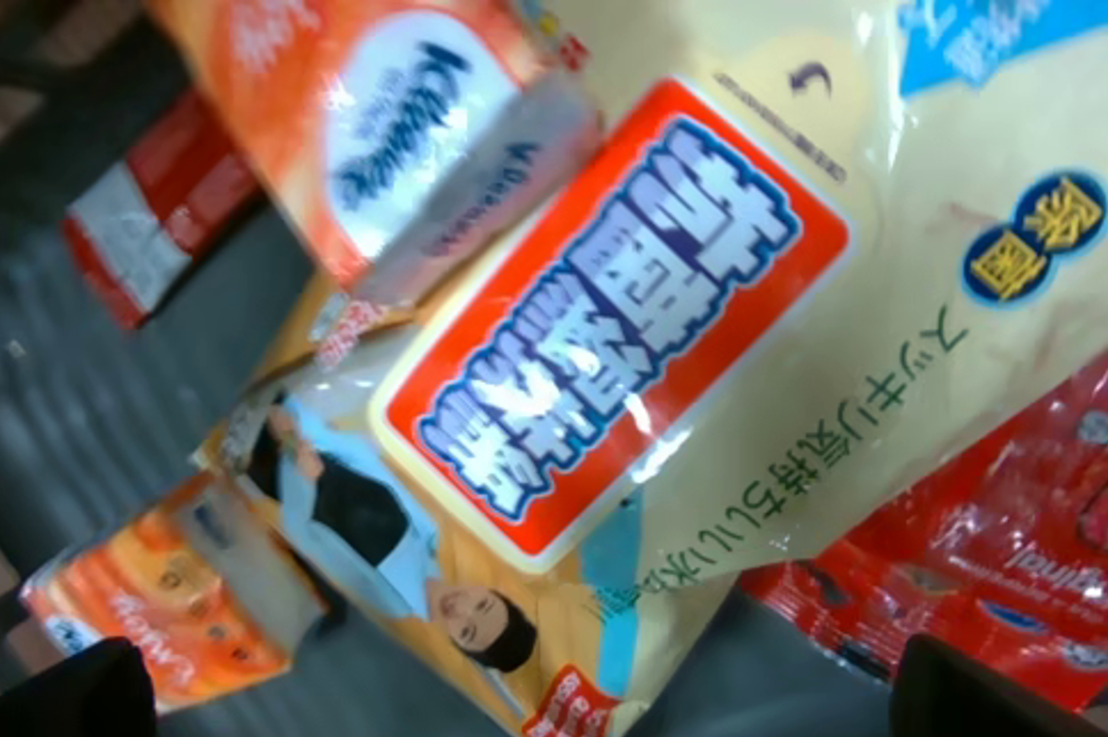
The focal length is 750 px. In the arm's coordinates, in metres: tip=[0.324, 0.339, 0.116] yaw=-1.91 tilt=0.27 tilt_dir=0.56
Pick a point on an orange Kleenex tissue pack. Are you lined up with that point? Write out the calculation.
Orange Kleenex tissue pack: at (413, 122)
Spot straight below the gripper: (573, 518)
Gap right in the image ≈ -0.022 m
Gap up in the image ≈ 0.069 m
Image right, in the arm's axes = (cos(yaw), sin(yaw)) = (cos(-1.91), sin(-1.91)) = (-0.333, -0.943)
Image up, in the arm's axes = (-sin(yaw), cos(yaw)) = (0.943, -0.333)
Move = gap right * image right + gap up * image up = -0.022 * (-0.333, -0.943) + 0.069 * (0.943, -0.333) = (0.072, -0.002) m
Target = tip + move = (0.324, 0.339) + (0.072, -0.002) = (0.396, 0.337) m
Distance to move = sqrt(0.072^2 + (-0.002)^2) = 0.072 m
Lined up (within 0.02 m)? 0.072 >= 0.02, so no
